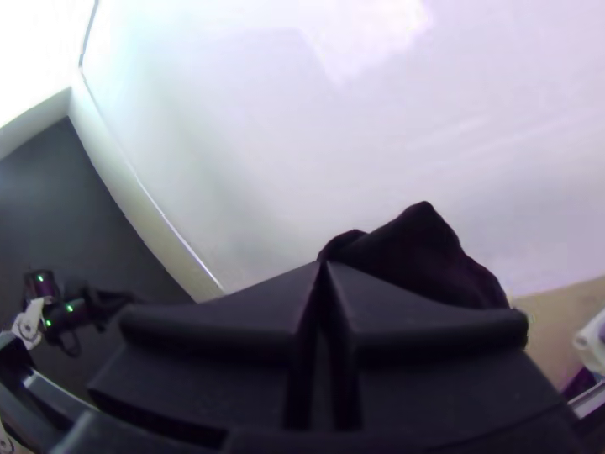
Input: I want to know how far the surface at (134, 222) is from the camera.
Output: It's 143.2 cm away.
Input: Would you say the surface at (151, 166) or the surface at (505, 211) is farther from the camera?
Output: The surface at (151, 166) is further away.
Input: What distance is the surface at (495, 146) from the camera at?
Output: Somewhere near 37.2 cm.
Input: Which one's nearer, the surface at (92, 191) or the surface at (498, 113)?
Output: The surface at (498, 113) is closest.
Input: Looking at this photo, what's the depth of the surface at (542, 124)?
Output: Depth: 30.6 cm.
